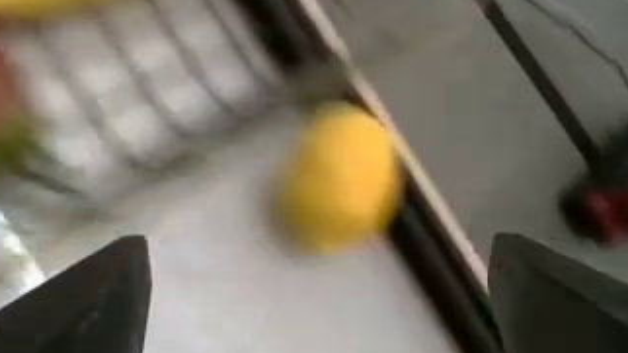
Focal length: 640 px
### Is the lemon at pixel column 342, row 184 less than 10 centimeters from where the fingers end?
no

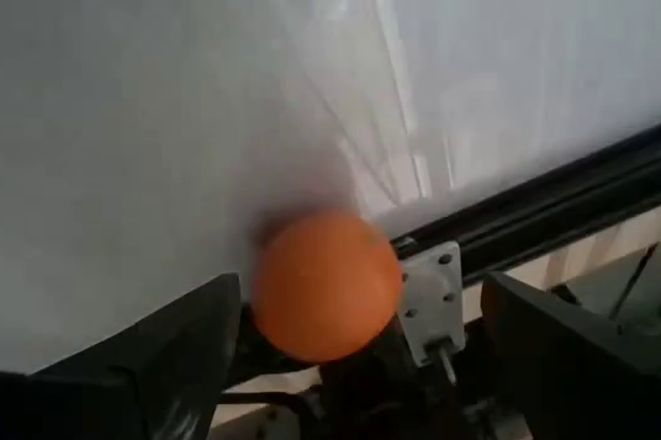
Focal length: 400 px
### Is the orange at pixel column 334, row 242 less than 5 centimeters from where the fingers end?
no

